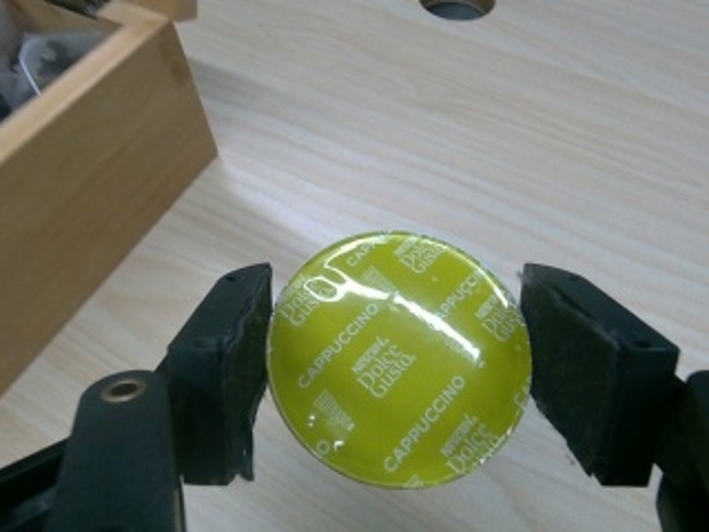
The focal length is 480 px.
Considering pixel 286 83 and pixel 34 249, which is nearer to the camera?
pixel 34 249

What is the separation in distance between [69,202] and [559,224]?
0.20m

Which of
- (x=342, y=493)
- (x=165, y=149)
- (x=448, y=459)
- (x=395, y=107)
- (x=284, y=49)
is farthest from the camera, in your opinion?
(x=284, y=49)

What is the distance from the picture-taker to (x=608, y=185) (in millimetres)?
234

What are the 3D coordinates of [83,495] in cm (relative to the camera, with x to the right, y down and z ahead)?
(-2.7, 2.3, 4.7)

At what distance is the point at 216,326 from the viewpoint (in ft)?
0.24

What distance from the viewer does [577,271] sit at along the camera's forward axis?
0.21 m

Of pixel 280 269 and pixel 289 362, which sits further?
pixel 280 269

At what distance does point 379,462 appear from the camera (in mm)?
79

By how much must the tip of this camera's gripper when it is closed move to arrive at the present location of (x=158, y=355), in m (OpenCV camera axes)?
(-0.086, 0.029, 0.078)

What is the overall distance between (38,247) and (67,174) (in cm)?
2.8

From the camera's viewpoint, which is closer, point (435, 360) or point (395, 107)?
point (435, 360)

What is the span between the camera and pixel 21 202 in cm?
15.6

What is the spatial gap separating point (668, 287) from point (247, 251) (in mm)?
183

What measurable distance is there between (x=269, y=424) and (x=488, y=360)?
11.6 cm

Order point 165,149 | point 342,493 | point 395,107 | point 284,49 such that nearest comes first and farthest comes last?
1. point 342,493
2. point 165,149
3. point 395,107
4. point 284,49

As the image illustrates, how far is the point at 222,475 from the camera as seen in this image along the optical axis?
0.230ft

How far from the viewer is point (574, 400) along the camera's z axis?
0.08 metres

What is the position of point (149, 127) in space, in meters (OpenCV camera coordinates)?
(-0.083, -0.056, 0.194)

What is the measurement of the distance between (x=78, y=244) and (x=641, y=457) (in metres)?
0.19

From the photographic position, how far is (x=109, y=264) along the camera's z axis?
20.5 centimetres

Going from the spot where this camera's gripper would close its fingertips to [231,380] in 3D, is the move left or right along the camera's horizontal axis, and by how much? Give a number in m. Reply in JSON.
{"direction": "left", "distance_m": 0.026}

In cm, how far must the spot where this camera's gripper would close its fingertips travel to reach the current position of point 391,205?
12.1

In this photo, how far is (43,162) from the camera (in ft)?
0.52

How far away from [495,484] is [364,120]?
0.599ft

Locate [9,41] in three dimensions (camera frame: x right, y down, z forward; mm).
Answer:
(-144, -94, 199)

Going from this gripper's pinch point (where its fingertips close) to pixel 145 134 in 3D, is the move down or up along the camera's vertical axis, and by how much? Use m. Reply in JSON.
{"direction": "up", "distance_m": 0.059}
